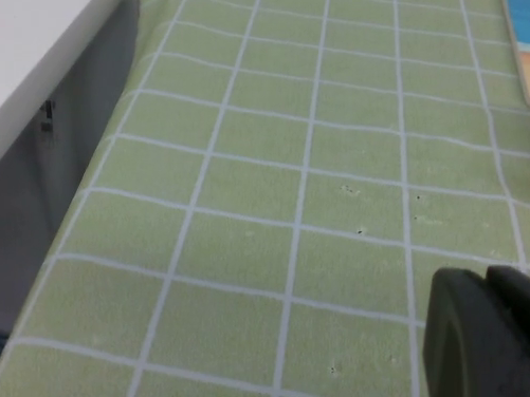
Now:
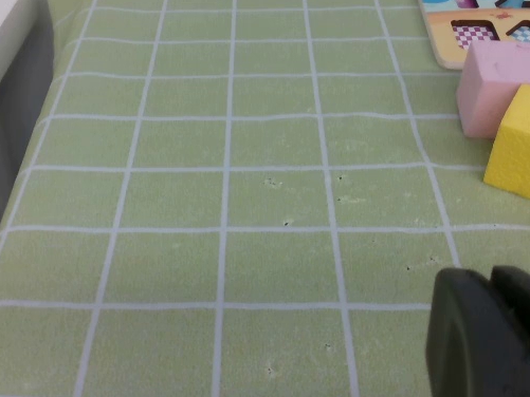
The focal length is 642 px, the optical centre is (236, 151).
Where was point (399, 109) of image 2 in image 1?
[483, 141]
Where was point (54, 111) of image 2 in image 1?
[142, 85]
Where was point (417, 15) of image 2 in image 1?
[509, 52]
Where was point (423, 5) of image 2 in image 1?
[516, 44]
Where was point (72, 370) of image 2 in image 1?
[140, 332]
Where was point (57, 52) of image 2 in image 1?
[141, 32]
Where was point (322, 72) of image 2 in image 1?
[408, 92]
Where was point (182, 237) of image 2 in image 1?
[256, 226]
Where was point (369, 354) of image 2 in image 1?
hidden
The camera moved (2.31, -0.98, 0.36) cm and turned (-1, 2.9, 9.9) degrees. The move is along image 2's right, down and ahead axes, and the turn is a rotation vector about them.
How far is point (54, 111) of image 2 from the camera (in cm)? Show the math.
Match in image 1: (142, 85)
Lens distortion: small
Corrected for the turn = (142, 85) rotated by (1, -2.9, -9.9) degrees = (97, 93)
Shift in x = 97 - 54 = 43 px
Pixels from centre = 97 - 236 = -139 px
Depth = (focal length × move right - pixels from centre × move ahead) / shift = (642 × 2.31 - (-139) × 0.36) / 43 = (1483.02 - (-50.04)) / 43 = 1533.06 / 43 = 35.7 cm
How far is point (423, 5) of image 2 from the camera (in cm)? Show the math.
Match in image 1: (516, 44)
Lens distortion: small
Corrected for the turn = (516, 44) rotated by (1, -2.9, -9.9) degrees = (456, -8)
Shift in x = 456 - 423 = 33 px
Pixels from centre = 456 - 236 = 220 px
Depth = (focal length × move right - pixels from centre × move ahead) / shift = (642 × 2.31 - 220 × 0.36) / 33 = (1483.02 - 79.2) / 33 = 1403.82 / 33 = 42.5 cm
